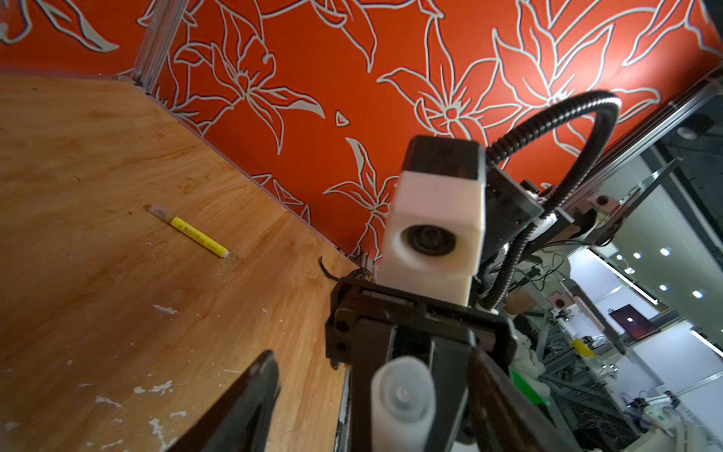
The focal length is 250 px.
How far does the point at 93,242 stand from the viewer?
32.8cm

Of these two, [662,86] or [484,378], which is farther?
[662,86]

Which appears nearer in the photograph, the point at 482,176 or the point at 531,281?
the point at 482,176

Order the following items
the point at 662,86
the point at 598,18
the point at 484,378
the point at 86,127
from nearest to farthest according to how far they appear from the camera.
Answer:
the point at 484,378 < the point at 86,127 < the point at 598,18 < the point at 662,86

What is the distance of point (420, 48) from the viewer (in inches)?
23.36

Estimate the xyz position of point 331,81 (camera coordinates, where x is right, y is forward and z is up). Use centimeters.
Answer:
(-9.1, 63.3, 31.8)

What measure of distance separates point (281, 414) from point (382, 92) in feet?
2.085

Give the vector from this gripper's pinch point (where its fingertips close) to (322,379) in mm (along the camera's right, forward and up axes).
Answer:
(-74, 330, -202)

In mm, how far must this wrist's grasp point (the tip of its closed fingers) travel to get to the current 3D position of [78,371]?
336

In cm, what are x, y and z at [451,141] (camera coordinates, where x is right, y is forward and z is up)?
(3.3, 10.0, 2.8)

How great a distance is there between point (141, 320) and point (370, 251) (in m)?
0.587

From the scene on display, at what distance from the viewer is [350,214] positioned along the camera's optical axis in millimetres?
773

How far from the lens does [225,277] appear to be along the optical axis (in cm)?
42.4

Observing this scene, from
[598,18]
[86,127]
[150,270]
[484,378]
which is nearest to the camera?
[484,378]

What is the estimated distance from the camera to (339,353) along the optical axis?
151 millimetres

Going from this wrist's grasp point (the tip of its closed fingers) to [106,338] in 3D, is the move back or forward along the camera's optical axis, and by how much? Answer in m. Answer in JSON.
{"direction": "forward", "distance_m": 0.184}

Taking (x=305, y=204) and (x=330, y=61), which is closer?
(x=330, y=61)

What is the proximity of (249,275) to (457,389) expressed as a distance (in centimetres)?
43.6

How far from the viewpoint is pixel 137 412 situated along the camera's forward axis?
0.259 metres

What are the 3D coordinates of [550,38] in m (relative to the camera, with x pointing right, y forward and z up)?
(0.411, 0.569, 0.375)

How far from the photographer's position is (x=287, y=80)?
0.639 m

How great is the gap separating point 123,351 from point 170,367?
0.161ft

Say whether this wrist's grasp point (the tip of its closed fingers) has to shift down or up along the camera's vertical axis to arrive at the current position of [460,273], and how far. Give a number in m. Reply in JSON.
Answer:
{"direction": "up", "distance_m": 0.032}

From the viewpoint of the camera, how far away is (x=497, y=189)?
0.169m

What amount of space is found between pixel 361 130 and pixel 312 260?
0.339m

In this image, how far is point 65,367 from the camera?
0.246 meters

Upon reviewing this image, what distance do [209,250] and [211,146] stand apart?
362 millimetres
